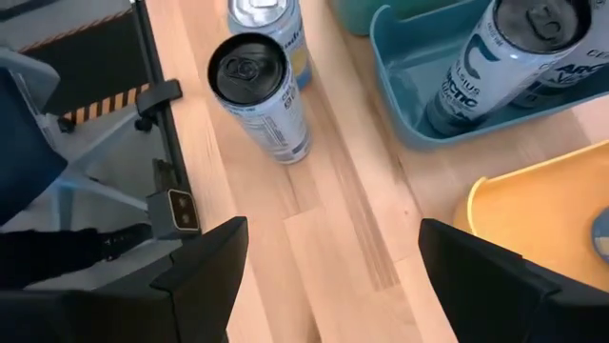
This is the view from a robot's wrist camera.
Suppose the photo is turned upside down. Does the silver-topped can at 267,17 end up nearer the top than the silver soda can at 250,75? -> no
If the image were flipped only top to bottom, which side of the silver soda can at 250,75 would the silver-and-blue soda can at 586,60 be on, right or left? -> right
If someone named the wrong side of the silver-and-blue soda can at 586,60 for the silver-topped can at 267,17 from the camera's view, which side would the error say: left or right? -> right
Turn this picture through a half turn: is the yellow tray at 529,210 then on the right or left of it? -> left
If the photo were a map with north at the top, would the silver soda can at 250,75 be south of the silver-topped can at 267,17? -> yes
From the camera's own point of view, is the yellow tray at 529,210 toward its left or right? -> right
